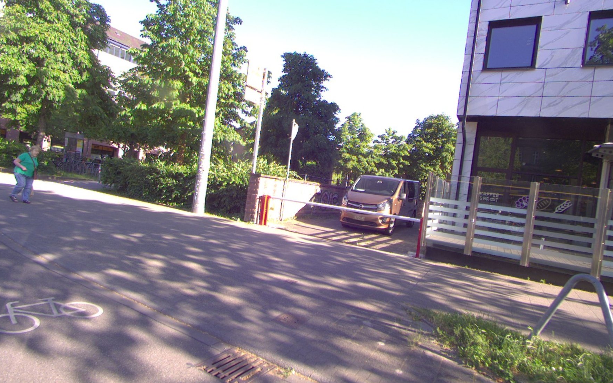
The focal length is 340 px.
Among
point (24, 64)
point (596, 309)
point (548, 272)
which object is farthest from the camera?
point (24, 64)

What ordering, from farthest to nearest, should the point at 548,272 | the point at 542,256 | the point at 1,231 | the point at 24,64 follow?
the point at 24,64, the point at 542,256, the point at 548,272, the point at 1,231

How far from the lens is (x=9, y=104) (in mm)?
19313

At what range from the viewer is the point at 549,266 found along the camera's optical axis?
7.35 meters

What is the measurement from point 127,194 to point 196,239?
8815mm

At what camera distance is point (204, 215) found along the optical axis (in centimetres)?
1192

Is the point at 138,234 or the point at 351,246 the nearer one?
the point at 138,234

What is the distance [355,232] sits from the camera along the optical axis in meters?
11.7

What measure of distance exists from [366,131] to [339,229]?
23812 millimetres

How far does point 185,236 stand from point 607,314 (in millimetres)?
8106

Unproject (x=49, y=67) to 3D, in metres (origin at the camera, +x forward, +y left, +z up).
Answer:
(19.30, 14.07, 6.56)

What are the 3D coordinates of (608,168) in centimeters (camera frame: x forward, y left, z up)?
(1054, -949, 70)

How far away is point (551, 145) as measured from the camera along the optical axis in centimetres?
1212

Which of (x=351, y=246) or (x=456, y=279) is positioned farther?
(x=351, y=246)

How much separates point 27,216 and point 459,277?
9.79 m

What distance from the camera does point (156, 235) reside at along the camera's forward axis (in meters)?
7.66

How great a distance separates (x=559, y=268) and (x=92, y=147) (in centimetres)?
6833

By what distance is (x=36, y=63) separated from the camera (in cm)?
2064

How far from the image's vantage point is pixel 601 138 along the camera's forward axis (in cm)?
1073

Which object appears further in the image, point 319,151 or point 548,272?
point 319,151

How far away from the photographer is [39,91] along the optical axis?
61.7 ft

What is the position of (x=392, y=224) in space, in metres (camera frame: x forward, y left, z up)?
(11.70, -2.95, -1.10)

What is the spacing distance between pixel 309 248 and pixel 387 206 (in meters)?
4.17
